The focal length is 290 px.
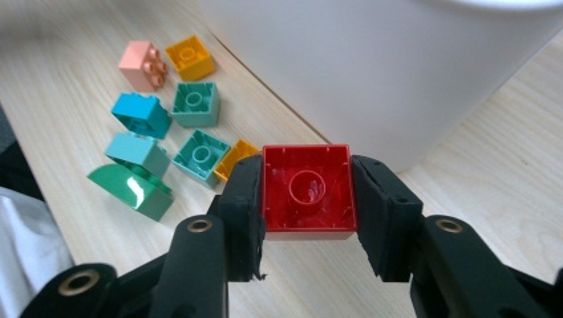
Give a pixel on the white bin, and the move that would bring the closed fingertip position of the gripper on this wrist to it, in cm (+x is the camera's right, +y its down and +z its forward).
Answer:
(371, 60), offset (3.1, -5.0, 1.5)

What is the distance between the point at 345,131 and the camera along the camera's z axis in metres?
0.190

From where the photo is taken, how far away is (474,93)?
11.8 centimetres

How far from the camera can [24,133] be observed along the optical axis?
0.826 feet

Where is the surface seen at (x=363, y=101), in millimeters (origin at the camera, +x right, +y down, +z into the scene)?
(44, -31, 153)

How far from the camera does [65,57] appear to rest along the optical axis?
0.291m

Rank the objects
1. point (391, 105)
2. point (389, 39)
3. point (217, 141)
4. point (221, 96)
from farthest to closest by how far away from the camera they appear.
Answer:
point (221, 96) → point (217, 141) → point (391, 105) → point (389, 39)

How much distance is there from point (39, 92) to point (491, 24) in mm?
348

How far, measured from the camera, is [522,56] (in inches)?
3.95

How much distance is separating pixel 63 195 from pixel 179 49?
0.155 metres

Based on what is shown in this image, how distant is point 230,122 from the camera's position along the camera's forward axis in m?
0.245

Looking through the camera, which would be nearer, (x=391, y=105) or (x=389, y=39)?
(x=389, y=39)

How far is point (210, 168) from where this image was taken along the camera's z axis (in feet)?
0.704

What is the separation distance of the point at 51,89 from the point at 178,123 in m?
0.145

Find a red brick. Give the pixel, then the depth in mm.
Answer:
[307,190], 100 mm

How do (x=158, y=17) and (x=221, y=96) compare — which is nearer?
(x=221, y=96)

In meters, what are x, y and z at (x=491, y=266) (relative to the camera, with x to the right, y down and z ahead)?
(0.040, 0.021, 0.055)

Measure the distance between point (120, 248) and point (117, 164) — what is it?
0.060 metres

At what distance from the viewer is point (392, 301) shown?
0.180 meters
